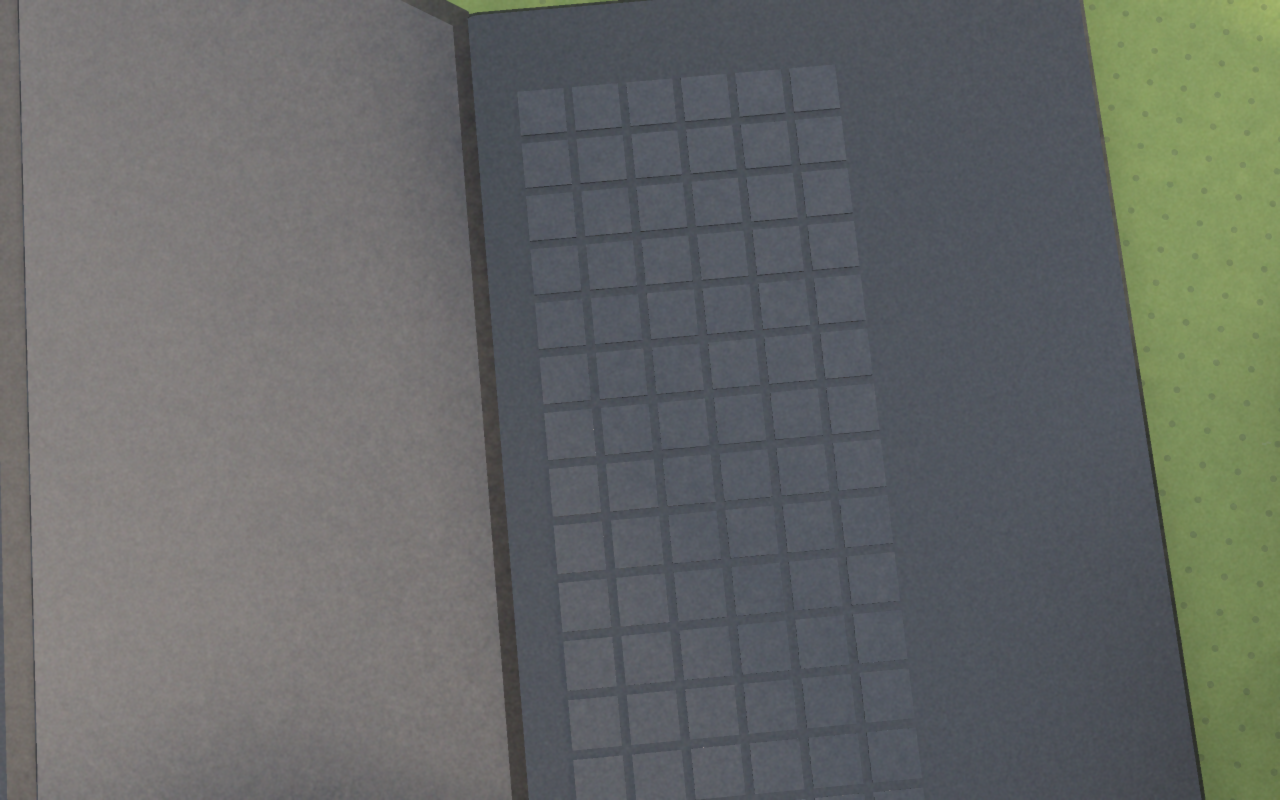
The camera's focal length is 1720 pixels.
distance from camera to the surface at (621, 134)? about 0.594 m
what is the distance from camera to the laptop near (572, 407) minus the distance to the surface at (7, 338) about 0.167 m
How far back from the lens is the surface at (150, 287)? about 0.450 m
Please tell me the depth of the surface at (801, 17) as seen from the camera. about 0.603 m
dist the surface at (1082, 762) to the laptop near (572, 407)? about 0.202 m
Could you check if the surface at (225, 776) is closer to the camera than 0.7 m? yes
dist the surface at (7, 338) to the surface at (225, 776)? about 0.124 m
